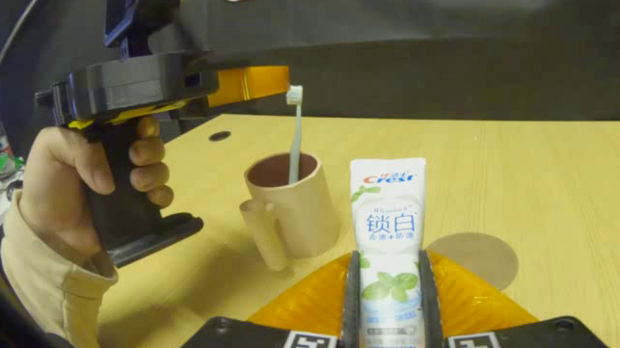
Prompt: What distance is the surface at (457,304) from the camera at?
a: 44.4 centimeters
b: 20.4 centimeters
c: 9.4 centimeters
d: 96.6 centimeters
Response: c

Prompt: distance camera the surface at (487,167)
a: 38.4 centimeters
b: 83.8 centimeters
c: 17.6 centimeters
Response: a

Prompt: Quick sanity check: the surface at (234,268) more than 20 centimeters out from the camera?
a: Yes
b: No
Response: a

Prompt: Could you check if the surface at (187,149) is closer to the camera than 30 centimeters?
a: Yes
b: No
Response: b

